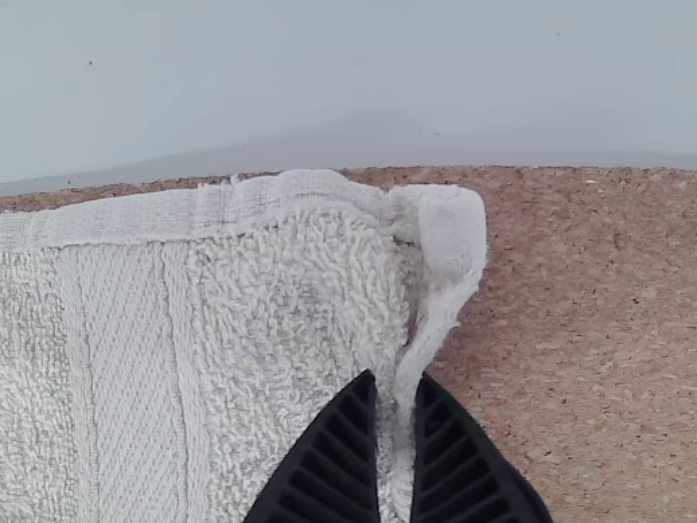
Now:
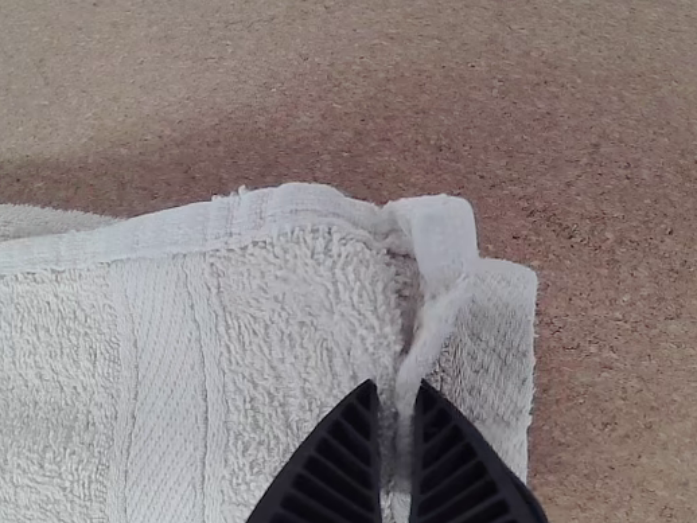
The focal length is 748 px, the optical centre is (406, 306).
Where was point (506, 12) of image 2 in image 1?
[514, 421]
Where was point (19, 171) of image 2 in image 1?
out of view
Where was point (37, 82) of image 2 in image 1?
out of view
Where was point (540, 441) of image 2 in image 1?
out of view
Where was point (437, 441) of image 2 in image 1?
moved
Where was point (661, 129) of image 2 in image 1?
out of view
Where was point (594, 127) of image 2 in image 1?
out of view
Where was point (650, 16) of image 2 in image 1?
out of view
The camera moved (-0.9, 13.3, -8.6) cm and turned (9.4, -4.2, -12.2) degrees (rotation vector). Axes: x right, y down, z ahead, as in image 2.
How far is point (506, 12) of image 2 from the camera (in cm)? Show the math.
Match in image 1: (514, 421)
Lens distortion: too large to triangulate
Estimated depth ≈ 20.6 cm
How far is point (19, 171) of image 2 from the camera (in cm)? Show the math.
Match in image 1: out of view, so can't triangulate
Estimated depth ≈ 20.3 cm
